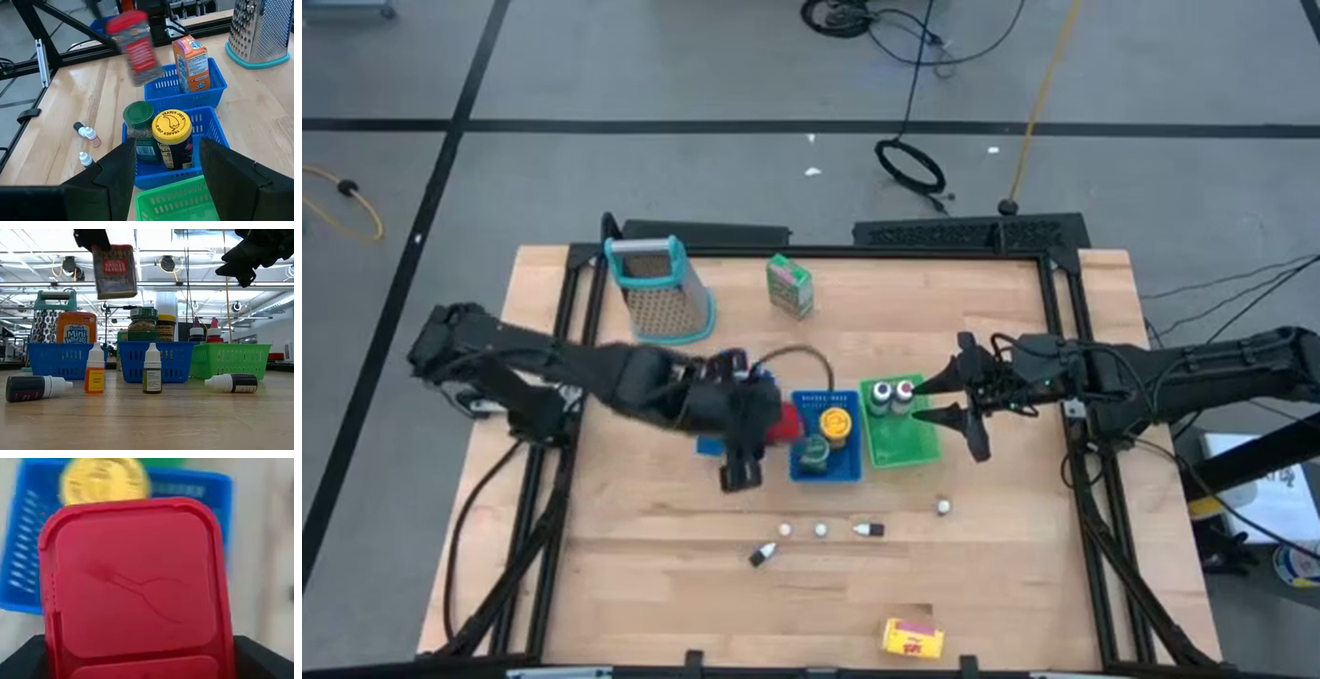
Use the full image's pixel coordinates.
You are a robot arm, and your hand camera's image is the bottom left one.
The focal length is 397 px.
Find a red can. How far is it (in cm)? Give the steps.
Position in the image: (138, 626)
Edges: (46, 639), (231, 623)
Size in the image = sqrt((231 - 46)**2 + (639 - 623)**2) = 186 px
True size ~ 4.5 cm
Depth = focal length * true size / size in the image = 397 * 4.5 / 186 = 9.6 cm
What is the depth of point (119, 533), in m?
0.096
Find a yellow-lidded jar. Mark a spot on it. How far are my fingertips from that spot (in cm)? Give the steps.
Where the fingertips would meet: at (143, 651), depth ~ 11.0 cm
Yellow-lidded jar: at (104, 478), depth ~ 22.2 cm
Forward = object depth - fingertip depth = 22.2 - 11.0 = 11.2 cm
Right of the fingertips ~ -1.2 cm
Down from the fingertips ~ -7.7 cm
Distance = sqrt(forward**2 + right**2 + down**2) = sqrt(11.2**2 + (-1.2)**2 + (-7.7)**2) = 13.6 cm
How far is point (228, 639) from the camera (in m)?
0.095
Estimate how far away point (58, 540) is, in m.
0.096
